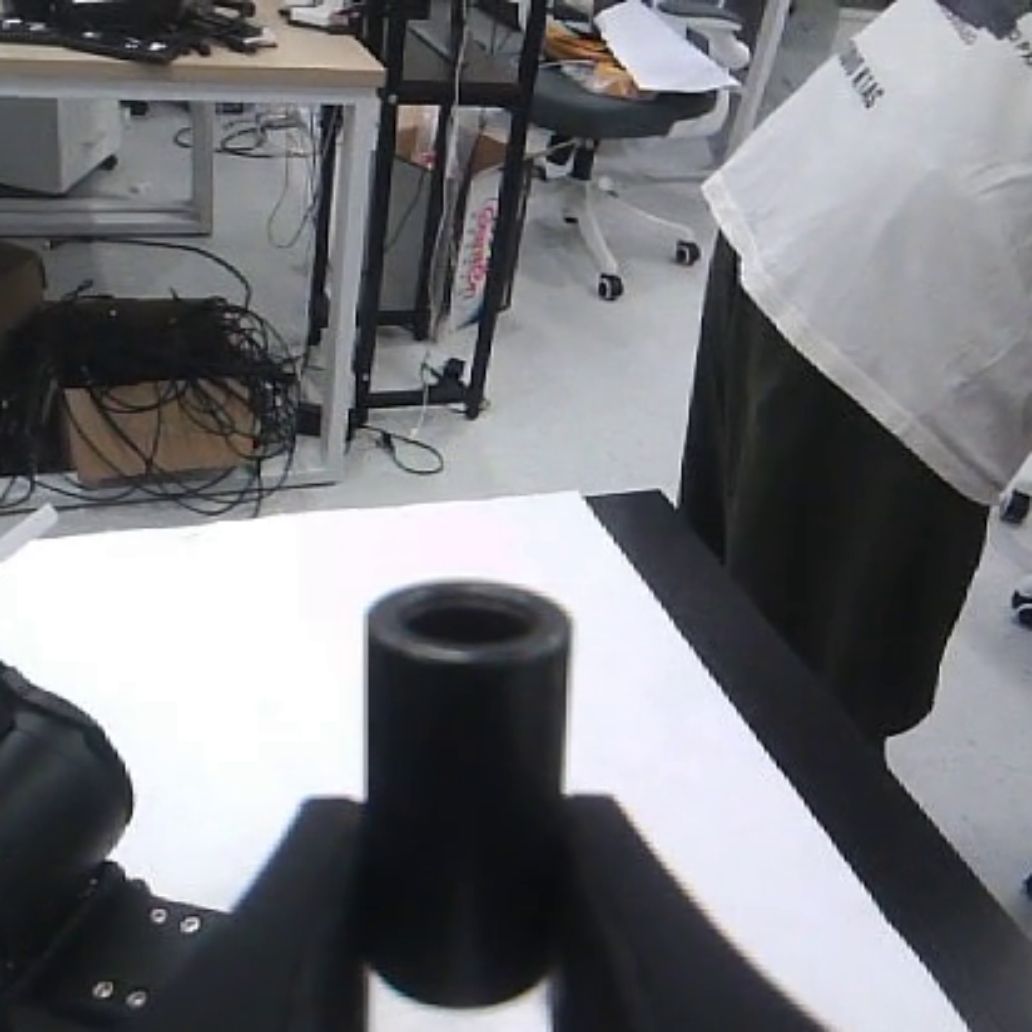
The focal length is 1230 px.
<question>I'm about to grab the black sleeve at pixel (464,780). How wide is it? Tell me briefly.</question>
<answer>It's about 17mm across.</answer>
<question>How much length does the black sleeve at pixel (464,780) have? Tell me briefly.</question>
<answer>Probably 38mm.</answer>
